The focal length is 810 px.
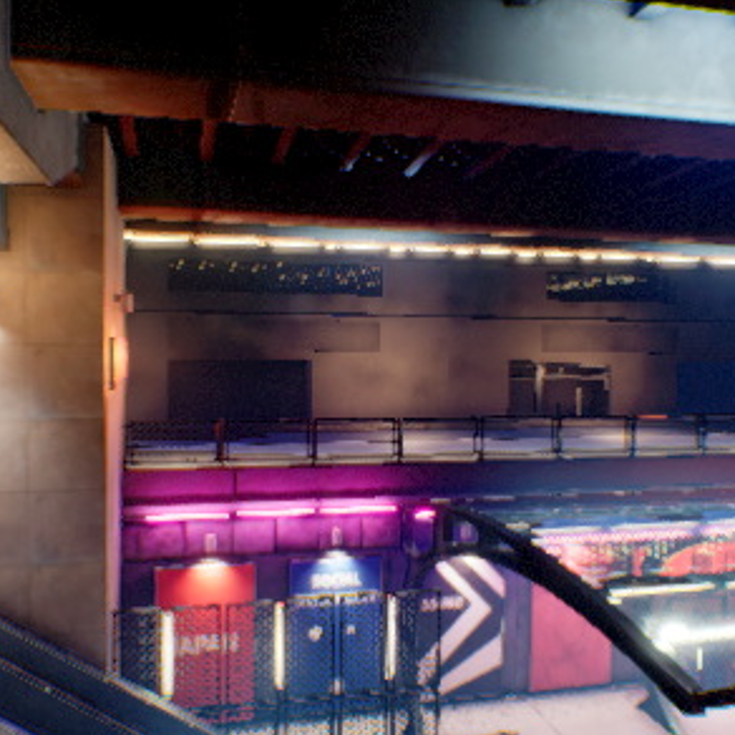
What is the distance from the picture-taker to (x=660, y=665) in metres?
10.1

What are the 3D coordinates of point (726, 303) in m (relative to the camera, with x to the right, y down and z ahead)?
(21.84, -3.87, 48.63)

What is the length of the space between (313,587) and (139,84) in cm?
1565

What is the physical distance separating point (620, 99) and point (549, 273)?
118 feet

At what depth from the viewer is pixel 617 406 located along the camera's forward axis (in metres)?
47.3

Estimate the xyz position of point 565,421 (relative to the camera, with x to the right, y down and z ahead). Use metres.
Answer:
(11.04, 3.04, 44.60)

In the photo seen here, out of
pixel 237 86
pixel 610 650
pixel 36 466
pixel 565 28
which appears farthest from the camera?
pixel 610 650

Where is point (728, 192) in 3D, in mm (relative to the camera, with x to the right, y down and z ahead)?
(10815, -5210, 23956)

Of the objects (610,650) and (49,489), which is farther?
(610,650)

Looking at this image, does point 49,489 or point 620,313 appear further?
point 620,313

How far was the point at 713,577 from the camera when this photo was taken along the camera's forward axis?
1318cm

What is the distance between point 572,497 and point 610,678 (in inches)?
235

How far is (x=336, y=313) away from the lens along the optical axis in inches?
1700

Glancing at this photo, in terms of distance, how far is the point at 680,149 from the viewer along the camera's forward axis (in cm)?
1282

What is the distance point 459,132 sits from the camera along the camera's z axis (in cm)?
1195

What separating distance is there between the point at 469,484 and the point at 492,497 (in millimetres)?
747

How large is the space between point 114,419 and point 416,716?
10850 millimetres

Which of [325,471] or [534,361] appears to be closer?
[325,471]

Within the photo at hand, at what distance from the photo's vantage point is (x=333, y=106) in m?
10.7

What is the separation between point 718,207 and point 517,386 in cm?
2491

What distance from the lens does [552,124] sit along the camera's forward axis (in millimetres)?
11418

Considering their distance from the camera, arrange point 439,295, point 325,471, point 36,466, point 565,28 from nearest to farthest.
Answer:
1. point 565,28
2. point 36,466
3. point 325,471
4. point 439,295

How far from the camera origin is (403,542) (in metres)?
21.7
